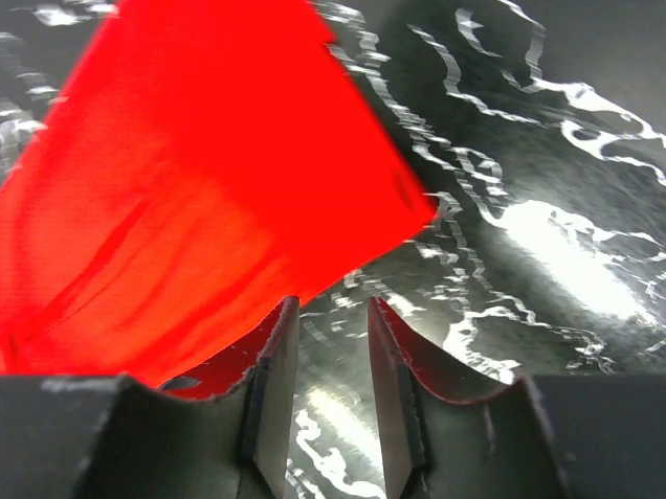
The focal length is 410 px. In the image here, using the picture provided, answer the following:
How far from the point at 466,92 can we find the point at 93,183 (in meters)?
0.267

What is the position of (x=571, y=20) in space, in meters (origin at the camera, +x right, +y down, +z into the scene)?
(0.113, -0.109, 0.193)

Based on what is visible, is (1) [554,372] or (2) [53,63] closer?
(1) [554,372]

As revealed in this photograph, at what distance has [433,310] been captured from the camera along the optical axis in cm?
24.5

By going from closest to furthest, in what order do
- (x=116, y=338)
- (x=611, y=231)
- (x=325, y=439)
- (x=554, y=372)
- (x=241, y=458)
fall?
(x=241, y=458) → (x=611, y=231) → (x=554, y=372) → (x=325, y=439) → (x=116, y=338)

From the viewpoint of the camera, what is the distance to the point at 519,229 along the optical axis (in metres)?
0.219

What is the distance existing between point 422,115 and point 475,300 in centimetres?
10.9

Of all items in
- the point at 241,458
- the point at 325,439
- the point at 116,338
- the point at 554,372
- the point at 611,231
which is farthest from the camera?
the point at 116,338

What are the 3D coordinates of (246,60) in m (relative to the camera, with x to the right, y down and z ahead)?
(-0.052, -0.114, 0.248)

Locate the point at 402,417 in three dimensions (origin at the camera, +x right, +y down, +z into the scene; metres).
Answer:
(0.013, 0.032, 0.078)

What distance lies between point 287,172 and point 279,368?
0.556ft

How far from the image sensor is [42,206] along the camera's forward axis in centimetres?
33.1

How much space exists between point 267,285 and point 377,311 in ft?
0.509

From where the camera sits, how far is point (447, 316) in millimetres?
243

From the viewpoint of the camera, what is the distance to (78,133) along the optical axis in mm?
303

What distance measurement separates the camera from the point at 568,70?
197 mm

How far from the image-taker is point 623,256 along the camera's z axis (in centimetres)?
20.5

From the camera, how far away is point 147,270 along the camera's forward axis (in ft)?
1.006

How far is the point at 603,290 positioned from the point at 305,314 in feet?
0.573

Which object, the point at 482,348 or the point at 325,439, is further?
the point at 325,439

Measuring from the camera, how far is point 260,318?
283mm

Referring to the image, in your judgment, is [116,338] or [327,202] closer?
[327,202]

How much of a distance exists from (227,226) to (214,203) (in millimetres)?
18
